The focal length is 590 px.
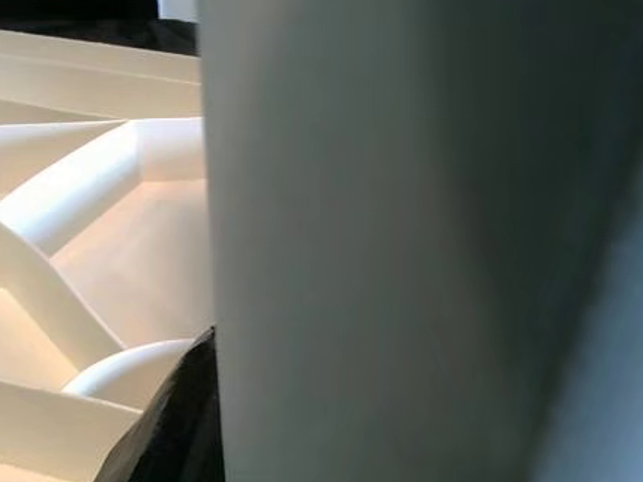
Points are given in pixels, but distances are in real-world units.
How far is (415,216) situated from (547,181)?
0.011 metres

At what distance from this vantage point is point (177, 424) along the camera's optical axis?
0.208 ft

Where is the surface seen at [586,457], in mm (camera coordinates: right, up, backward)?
(24, -20, -52)

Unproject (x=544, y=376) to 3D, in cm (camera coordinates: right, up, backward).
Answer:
(1.9, -1.1, -4.9)

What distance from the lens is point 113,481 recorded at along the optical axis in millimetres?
61

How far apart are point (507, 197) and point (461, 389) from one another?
0.018 meters

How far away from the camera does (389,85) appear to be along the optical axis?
1.93 inches

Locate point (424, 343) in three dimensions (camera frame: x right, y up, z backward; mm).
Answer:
(9, -9, -52)

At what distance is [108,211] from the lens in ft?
0.822

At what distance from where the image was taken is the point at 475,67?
0.045 metres

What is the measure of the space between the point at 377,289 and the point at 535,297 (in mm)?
14

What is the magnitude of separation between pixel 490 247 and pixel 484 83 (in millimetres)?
13

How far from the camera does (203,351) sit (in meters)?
0.075

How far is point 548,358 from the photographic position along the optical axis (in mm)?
48

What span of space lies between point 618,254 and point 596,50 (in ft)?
0.050

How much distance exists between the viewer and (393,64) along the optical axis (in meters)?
0.049

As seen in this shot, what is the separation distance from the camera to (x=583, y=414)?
0.163 ft
